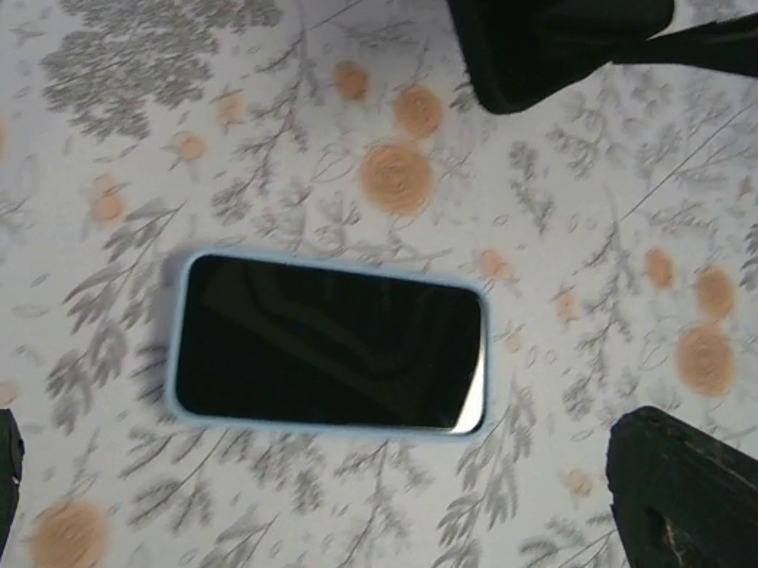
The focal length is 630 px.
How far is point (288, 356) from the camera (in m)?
0.276
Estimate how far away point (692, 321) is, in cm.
34.8
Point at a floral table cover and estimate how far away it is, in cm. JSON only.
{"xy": [47, 77], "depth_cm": 28.7}
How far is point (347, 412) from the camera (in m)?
0.277
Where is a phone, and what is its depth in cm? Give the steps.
Location: (324, 344)
Opposite edges: (174, 333), (486, 354)
Span in pixels = √((486 - 174)² + (354 - 333)²) = 313 px
Actual span ≈ 14.9 cm
Distance = focal length · actual span / span in pixels = 630 · 14.9 / 313 = 30.0 cm
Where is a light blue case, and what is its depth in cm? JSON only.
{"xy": [277, 427], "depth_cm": 26.8}
